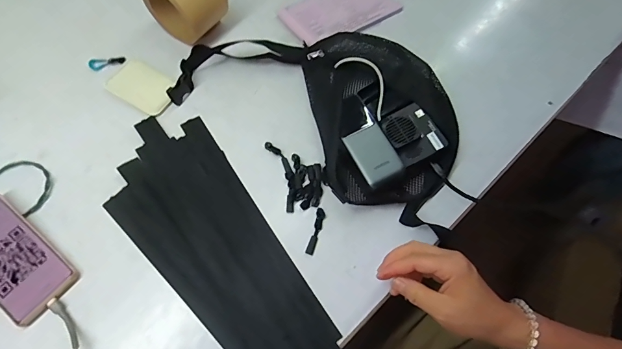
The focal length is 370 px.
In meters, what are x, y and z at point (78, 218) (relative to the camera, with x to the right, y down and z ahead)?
(-0.294, 0.056, 0.464)

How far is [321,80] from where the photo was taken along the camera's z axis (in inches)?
20.57

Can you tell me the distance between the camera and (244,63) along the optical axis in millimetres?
569

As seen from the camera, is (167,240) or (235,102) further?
(235,102)

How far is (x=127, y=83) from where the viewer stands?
0.549 meters

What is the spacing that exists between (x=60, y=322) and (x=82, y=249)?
84 mm

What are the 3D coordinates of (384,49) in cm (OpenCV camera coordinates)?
(11.1, -18.8, 55.0)

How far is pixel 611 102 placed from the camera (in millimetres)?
763

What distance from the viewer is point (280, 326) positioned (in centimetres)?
41.2

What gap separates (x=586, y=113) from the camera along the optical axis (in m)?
0.805

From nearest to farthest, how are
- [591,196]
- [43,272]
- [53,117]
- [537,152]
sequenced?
[43,272] < [53,117] < [537,152] < [591,196]

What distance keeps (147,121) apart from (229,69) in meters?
0.145

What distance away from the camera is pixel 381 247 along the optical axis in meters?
0.459

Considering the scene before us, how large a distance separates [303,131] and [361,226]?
15.7cm

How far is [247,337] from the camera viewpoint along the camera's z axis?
40.8 cm

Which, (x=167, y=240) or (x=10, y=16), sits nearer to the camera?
(x=167, y=240)

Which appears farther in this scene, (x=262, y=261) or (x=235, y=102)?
(x=235, y=102)

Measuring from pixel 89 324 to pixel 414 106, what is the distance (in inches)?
18.71

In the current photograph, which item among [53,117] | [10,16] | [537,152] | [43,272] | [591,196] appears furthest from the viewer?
[591,196]

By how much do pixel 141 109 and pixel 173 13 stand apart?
146mm

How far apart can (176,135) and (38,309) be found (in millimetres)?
259

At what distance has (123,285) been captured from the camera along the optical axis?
0.433m

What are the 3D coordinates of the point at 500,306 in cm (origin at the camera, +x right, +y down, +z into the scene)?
(18.8, 13.1, 36.3)
